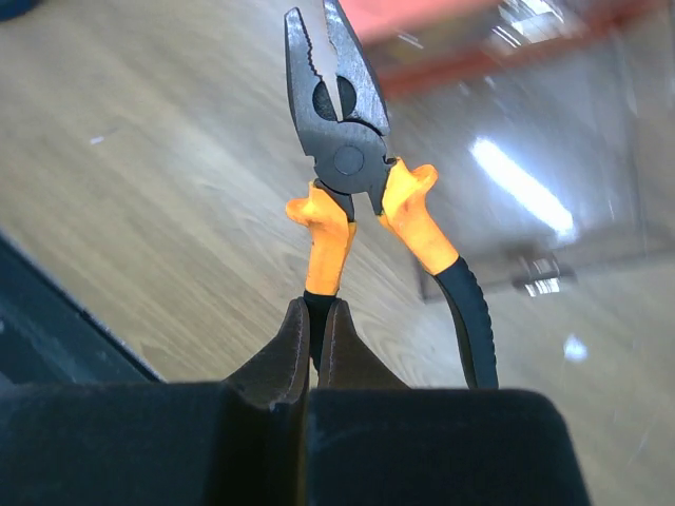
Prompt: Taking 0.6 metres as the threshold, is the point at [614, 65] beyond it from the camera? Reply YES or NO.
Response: NO

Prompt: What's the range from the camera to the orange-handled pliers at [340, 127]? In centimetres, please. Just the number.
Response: 12

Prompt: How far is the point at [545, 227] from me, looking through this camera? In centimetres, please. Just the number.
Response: 30

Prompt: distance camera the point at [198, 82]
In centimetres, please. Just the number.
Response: 34

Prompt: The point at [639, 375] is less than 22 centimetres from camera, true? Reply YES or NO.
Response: NO

